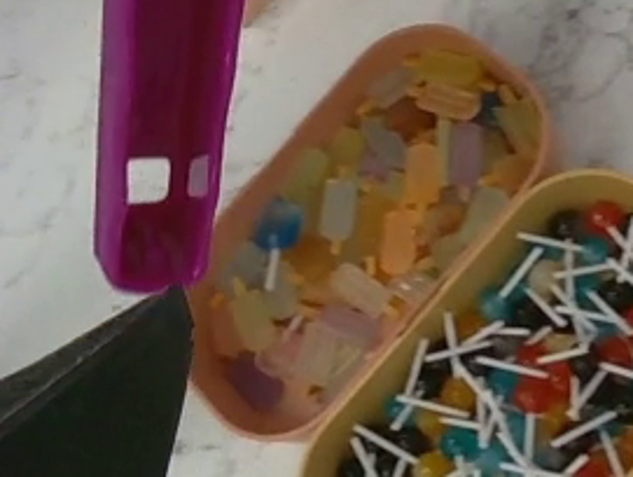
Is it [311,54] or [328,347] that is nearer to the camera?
[328,347]

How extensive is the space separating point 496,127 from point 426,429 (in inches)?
5.13

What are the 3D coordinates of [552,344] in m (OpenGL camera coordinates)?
(0.094, -0.042, -0.357)

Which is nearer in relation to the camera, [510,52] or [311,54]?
[510,52]

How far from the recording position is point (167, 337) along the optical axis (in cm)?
14.4

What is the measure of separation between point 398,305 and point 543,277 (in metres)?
0.065

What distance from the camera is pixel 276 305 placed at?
0.417m

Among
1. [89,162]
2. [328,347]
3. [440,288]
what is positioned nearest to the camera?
[440,288]

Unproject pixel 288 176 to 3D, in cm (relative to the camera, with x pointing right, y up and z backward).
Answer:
(-1.2, 2.9, -42.5)

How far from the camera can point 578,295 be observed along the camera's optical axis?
1.172 ft

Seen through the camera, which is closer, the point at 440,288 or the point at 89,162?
the point at 440,288

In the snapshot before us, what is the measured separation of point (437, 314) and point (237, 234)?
0.109 meters

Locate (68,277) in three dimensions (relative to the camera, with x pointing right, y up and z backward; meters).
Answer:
(-0.125, -0.019, -0.497)

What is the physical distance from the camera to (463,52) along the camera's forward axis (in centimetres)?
39.7

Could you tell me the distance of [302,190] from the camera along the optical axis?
42.3cm

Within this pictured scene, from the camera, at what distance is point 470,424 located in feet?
1.183

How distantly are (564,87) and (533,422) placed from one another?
0.501ft

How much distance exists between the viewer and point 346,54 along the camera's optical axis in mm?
460

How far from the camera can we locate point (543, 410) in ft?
1.153

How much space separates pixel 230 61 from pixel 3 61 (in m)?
0.431

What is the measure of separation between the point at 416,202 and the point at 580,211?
7.0cm

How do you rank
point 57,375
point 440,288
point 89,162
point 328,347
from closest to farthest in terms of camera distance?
point 57,375 < point 440,288 < point 328,347 < point 89,162

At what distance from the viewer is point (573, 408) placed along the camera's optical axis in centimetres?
34.5
